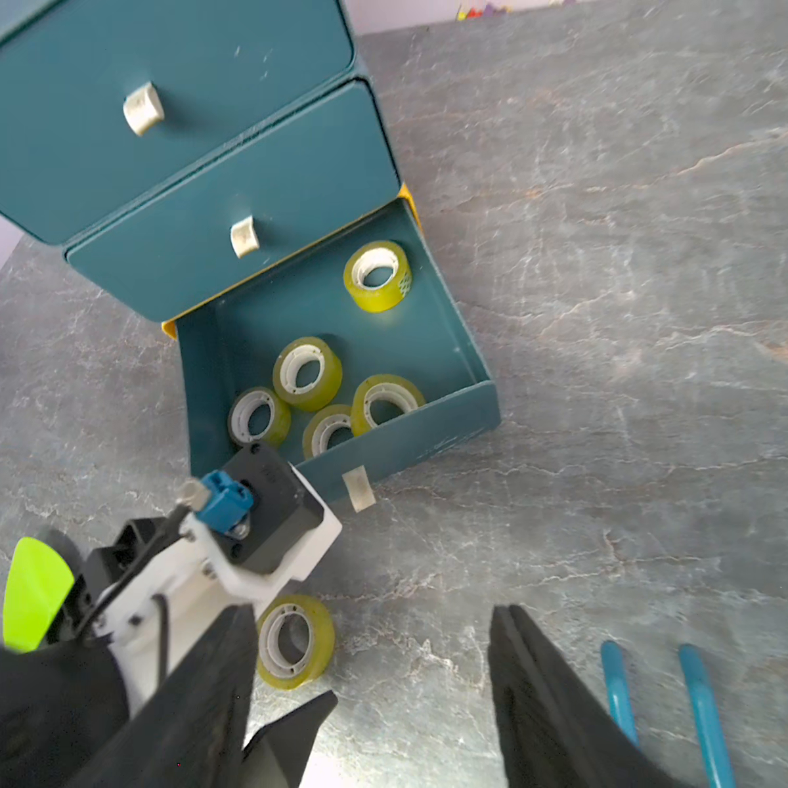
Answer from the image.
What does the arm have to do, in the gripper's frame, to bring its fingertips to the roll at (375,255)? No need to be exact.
It needs 0.00 meters right, 0.02 meters up and 0.28 meters forward.
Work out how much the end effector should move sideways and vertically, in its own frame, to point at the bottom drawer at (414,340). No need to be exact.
The in-plane displacement from the gripper axis to the bottom drawer at (414,340) amounts to 0.03 meters right and 0.03 meters down.
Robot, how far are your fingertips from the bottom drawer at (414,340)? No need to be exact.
About 0.24 meters.
